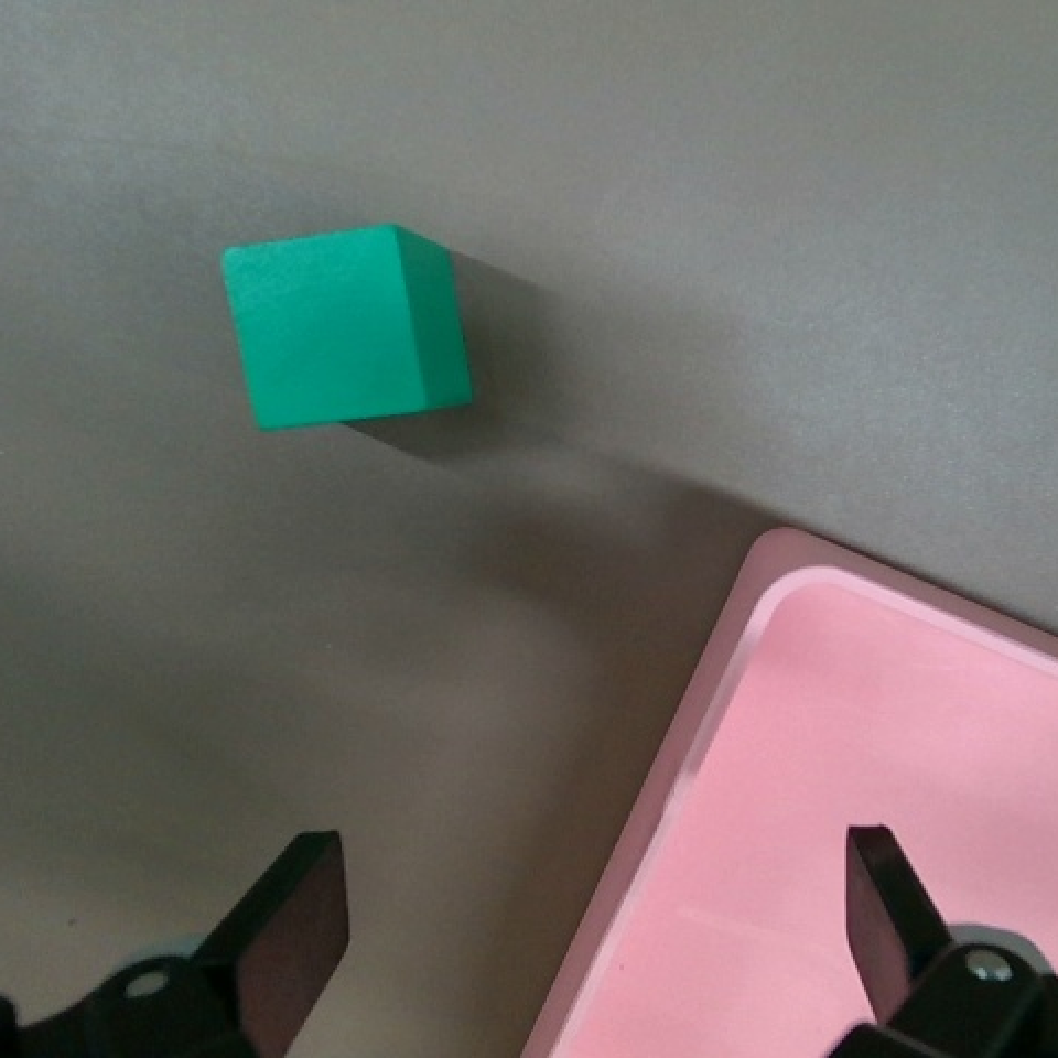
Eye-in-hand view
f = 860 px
Is the green cube seen at (347,314) thinner than 15 centimeters in width?
Yes

Does the green cube seen at (347,314) have to shift right or left so it's in the horizontal middle of the photo?
Right

